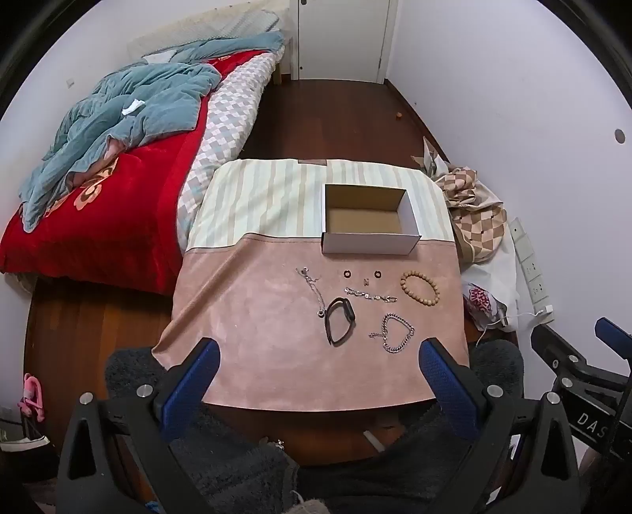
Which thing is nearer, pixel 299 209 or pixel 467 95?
pixel 299 209

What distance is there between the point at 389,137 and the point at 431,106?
40.5cm

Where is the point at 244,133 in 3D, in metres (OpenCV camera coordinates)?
(-0.243, -0.446, 0.686)

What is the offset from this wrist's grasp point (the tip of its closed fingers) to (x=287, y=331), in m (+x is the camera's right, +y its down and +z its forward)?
(-0.050, 0.072, 0.263)

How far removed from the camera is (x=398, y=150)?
1337 mm

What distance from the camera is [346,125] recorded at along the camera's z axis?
143.3cm

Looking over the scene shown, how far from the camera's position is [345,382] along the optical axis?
357mm

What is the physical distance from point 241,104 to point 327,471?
108.9 centimetres

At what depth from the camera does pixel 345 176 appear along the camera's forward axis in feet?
1.82

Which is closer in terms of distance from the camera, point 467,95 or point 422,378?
point 422,378

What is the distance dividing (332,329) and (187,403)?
0.34 meters

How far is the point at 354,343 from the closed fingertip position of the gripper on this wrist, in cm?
27.9

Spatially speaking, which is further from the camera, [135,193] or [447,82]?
[447,82]

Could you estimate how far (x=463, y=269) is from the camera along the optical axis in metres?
0.84

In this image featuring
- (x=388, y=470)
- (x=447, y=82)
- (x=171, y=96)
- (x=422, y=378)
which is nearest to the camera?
(x=388, y=470)

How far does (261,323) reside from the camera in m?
0.40

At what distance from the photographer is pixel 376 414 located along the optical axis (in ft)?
2.27

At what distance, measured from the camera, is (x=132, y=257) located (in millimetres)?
517

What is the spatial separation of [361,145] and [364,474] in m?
1.52

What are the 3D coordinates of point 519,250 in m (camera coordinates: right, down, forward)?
(0.816, -0.070, 0.727)

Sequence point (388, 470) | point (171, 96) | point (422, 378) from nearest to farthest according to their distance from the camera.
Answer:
point (388, 470) → point (422, 378) → point (171, 96)

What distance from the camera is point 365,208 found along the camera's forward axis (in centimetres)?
51.1

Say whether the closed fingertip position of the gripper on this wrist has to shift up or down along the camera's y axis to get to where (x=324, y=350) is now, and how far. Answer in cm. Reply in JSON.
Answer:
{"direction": "down", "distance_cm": 9.9}

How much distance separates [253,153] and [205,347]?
1.40 m

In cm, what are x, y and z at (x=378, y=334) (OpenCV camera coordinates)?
(10.3, 11.3, 39.4)

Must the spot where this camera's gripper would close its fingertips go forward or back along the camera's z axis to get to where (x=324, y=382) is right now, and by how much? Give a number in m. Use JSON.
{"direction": "forward", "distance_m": 0.226}

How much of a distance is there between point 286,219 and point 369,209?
18.0 centimetres
